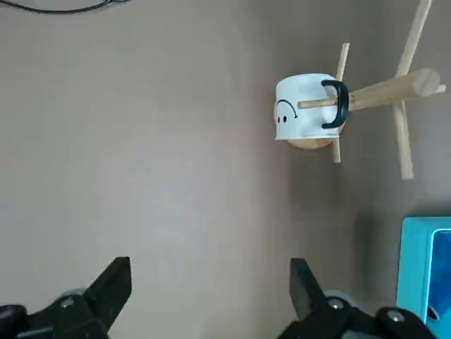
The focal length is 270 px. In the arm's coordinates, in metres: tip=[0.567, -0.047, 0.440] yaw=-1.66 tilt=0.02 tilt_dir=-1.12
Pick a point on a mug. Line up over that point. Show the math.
Mug: pixel (306, 117)
Going straight down, the gripper lands at: (222, 173)
Offset right in the picture ≈ 0.111 m
Offset up in the picture ≈ 0.097 m
Picture right, in the arm's axes = (cos(yaw), sin(yaw)) = (cos(-1.66), sin(-1.66)) = (-0.089, -0.996)
Picture up, in the arm's axes = (-sin(yaw), cos(yaw)) = (0.996, -0.089)
Move = offset right × picture right + offset up × picture up = 0.111 × (-0.089, -0.996) + 0.097 × (0.996, -0.089) = (0.087, -0.119) m
Goal = tip + move = (0.567, -0.047) + (0.087, -0.119) = (0.654, -0.166) m
Distance to move = √(0.087² + (-0.119)²) = 0.147 m
Lined up already (within 0.02 m)? 0.147 ≥ 0.02, so no
